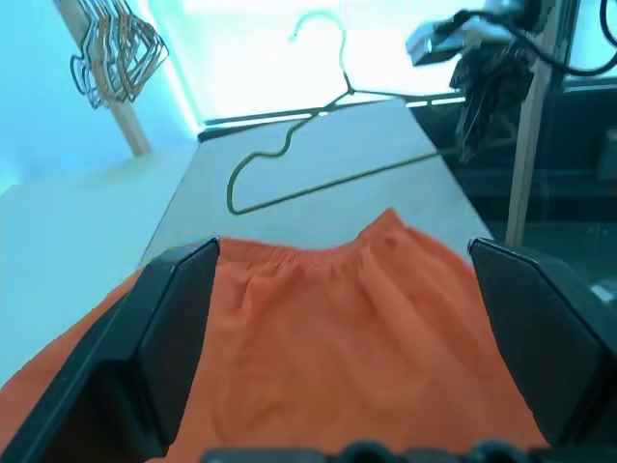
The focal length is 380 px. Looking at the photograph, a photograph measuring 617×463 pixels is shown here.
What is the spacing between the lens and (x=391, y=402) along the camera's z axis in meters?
0.256

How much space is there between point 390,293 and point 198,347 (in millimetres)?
234

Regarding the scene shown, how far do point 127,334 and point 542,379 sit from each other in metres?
0.078

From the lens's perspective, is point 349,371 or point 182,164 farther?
point 182,164

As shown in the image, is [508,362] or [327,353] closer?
[508,362]

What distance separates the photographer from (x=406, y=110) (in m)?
0.714

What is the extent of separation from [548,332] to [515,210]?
821mm

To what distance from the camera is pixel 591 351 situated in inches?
2.44

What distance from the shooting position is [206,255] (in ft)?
0.308

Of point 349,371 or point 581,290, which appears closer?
point 581,290

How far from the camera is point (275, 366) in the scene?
0.307m

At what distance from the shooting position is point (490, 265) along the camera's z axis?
0.320ft

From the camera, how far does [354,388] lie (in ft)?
0.889

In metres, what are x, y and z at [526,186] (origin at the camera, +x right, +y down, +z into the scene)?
(0.434, -0.091, 0.751)

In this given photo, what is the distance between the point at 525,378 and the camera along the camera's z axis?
0.079 meters

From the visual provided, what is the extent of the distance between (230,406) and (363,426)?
4.03 inches

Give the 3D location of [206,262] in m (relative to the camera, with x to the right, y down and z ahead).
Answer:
(-0.025, 0.008, 0.094)

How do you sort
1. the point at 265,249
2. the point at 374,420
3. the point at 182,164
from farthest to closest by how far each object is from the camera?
the point at 182,164 → the point at 265,249 → the point at 374,420

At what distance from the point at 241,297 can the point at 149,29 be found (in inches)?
30.28

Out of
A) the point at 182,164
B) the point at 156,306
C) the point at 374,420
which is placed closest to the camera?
the point at 156,306

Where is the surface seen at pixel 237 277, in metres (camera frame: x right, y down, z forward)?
(-0.066, 0.043, 0.355)

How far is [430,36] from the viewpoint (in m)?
0.349

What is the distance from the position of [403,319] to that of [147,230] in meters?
0.427
